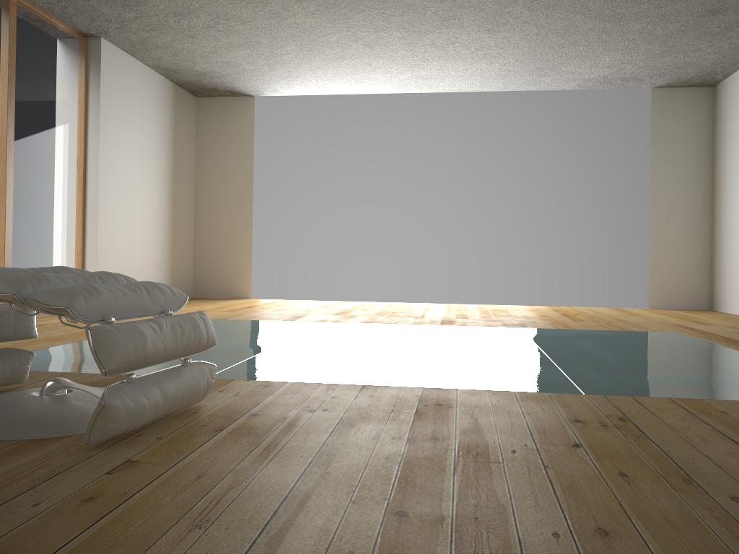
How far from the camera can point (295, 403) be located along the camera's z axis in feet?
6.87

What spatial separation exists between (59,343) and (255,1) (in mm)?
2920

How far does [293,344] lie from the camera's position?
3.57 metres

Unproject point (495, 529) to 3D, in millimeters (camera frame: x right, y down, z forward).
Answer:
(222, 478, 1127)

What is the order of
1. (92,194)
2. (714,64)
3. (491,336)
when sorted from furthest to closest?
(714,64) > (92,194) > (491,336)

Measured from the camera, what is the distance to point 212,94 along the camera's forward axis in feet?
25.2

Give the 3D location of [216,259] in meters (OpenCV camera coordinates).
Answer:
(-1.85, 0.02, 7.77)

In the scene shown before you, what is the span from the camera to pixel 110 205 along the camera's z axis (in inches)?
233

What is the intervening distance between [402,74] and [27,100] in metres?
3.55

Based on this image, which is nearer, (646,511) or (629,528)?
(629,528)

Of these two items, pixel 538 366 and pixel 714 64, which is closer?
pixel 538 366

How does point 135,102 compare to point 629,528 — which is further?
point 135,102

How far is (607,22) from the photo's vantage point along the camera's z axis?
17.1 ft

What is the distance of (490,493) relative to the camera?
130cm

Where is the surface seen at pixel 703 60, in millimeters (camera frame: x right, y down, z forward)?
(3198, -1890, 6116)

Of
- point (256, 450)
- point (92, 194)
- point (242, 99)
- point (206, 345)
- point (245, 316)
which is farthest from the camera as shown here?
point (242, 99)

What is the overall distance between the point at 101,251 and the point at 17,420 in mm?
4399

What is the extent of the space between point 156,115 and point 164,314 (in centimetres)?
538

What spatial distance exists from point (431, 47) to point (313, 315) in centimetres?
267

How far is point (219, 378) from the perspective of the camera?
2.52 metres

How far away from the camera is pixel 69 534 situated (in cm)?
108

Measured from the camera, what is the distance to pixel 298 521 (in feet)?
3.76

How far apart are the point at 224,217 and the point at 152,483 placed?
21.8 feet
